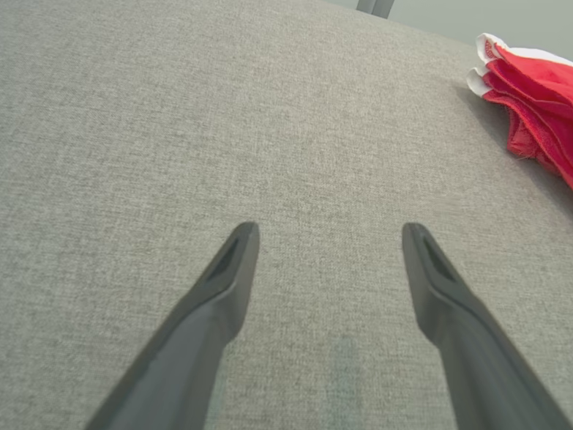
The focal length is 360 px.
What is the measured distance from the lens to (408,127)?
224 mm

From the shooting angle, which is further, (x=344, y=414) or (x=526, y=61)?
(x=526, y=61)

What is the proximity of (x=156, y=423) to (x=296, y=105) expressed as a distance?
0.186m

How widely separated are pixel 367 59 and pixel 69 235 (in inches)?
9.31

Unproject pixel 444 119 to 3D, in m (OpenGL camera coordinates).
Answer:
(0.111, 0.067, -0.239)

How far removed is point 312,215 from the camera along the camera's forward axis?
16.8 centimetres

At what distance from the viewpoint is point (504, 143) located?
23.5 cm

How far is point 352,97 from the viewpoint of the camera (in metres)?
0.232

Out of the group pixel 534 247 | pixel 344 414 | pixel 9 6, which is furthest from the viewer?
pixel 9 6

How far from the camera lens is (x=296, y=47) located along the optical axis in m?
0.263

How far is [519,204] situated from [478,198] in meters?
0.029

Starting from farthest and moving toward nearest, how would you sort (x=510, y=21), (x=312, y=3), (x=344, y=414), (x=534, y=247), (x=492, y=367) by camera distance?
(x=510, y=21) > (x=312, y=3) > (x=534, y=247) > (x=344, y=414) > (x=492, y=367)

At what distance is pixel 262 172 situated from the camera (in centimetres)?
17.7

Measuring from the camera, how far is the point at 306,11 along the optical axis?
1.060 ft

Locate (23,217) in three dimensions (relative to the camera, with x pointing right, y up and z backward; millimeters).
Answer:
(-100, -1, -144)

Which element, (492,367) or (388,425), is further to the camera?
(388,425)

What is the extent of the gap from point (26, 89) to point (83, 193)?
75 mm

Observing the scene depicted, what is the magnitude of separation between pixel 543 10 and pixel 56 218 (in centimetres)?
88.0

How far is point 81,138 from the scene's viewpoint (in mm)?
170

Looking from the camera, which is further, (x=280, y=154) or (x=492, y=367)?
(x=280, y=154)

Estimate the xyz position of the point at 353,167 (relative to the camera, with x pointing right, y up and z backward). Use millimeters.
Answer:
(37, 26, -191)

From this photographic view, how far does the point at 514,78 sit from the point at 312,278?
0.197m

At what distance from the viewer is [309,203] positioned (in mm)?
172
